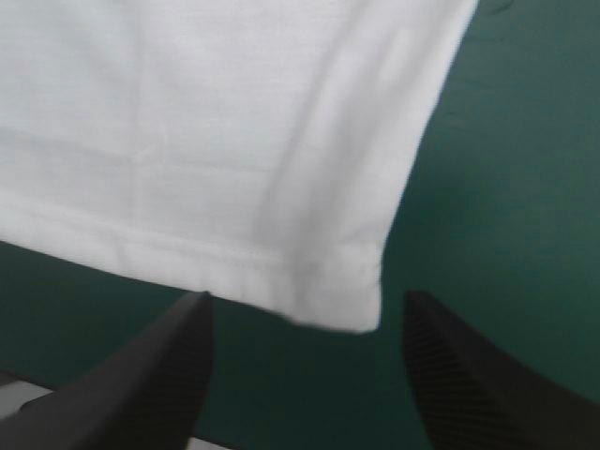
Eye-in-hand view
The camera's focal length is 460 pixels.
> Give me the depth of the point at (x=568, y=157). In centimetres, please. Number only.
16.8
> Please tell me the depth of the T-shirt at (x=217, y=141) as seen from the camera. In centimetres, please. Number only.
18.4
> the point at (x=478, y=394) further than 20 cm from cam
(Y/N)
N.
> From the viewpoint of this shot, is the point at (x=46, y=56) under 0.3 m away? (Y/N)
Y.
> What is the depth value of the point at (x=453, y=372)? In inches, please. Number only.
3.5
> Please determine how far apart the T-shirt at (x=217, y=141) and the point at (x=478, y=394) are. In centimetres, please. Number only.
13.6
